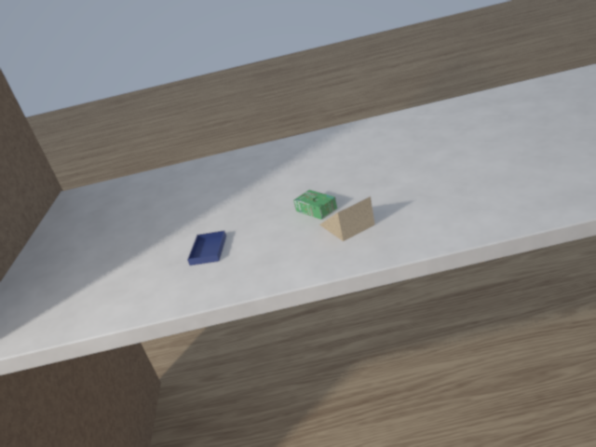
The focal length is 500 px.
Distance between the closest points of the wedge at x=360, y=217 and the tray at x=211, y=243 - 16.5 cm
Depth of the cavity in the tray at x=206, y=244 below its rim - 1.1 cm
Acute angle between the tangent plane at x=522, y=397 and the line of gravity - 90 degrees
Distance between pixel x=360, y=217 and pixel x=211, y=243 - 26.3 cm
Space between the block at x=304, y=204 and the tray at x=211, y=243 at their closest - 13.1 cm
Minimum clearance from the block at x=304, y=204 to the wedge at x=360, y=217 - 1.0 cm
